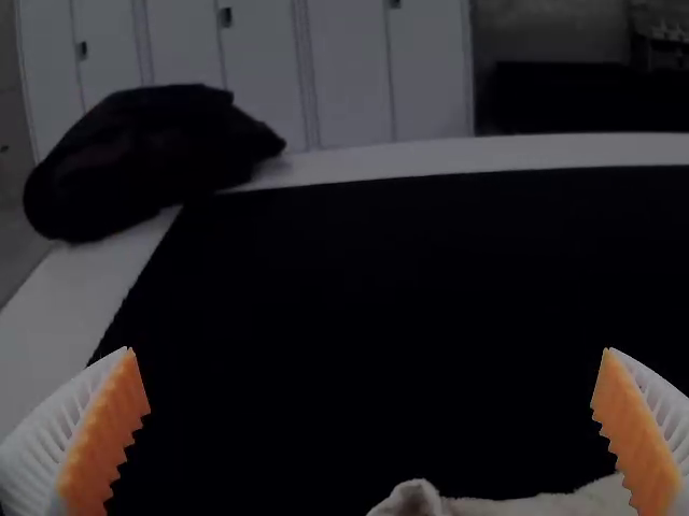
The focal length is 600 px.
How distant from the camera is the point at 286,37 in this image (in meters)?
3.186

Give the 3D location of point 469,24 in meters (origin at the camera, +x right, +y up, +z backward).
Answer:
(0.554, 1.440, -3.188)

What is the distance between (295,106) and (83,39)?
1508 millimetres

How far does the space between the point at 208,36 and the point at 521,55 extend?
210.3cm

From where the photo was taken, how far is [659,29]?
3.343 meters

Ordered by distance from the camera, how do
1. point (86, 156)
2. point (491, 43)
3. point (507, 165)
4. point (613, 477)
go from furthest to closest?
1. point (491, 43)
2. point (507, 165)
3. point (86, 156)
4. point (613, 477)

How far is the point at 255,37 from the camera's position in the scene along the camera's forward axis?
3.173m

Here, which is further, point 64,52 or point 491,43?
point 491,43

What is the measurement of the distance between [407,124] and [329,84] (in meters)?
0.527

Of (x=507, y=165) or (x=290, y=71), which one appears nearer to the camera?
(x=507, y=165)

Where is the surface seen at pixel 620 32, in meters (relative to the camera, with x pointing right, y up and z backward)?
(1.789, 1.726, -3.663)

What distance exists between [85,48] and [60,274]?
122.87 inches

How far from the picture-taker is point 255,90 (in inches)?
131.14

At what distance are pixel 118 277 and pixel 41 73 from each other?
11.074ft

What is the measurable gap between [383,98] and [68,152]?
2.765 metres

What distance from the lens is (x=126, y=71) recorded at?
319.8 centimetres

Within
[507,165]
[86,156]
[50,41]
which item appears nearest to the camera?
[86,156]

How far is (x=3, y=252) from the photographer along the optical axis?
9.695 ft

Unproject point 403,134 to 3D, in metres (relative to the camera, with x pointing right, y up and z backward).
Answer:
(0.165, 0.809, -3.519)

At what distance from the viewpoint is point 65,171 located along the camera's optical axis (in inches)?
29.04

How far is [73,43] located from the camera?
3062 millimetres

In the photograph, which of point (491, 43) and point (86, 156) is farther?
point (491, 43)

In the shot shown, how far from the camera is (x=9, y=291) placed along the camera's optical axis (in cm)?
243.6
